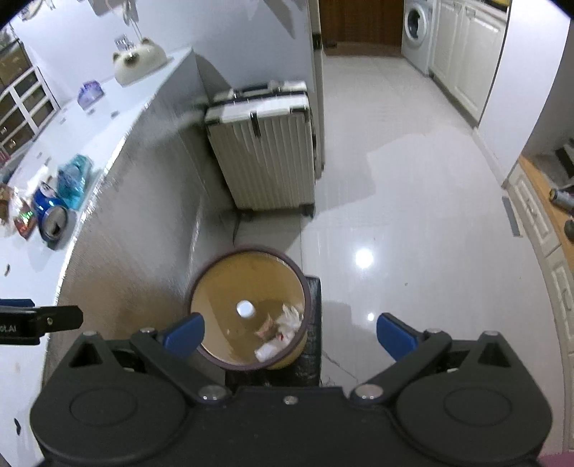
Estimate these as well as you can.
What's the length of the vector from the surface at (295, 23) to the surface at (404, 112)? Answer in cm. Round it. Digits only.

116

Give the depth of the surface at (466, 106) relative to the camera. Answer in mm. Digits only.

1356

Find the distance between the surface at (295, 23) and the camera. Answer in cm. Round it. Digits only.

63

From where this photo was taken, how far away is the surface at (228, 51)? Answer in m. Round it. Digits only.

0.71

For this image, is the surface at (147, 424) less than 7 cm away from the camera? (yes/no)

yes

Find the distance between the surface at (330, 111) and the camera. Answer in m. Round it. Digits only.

1.57

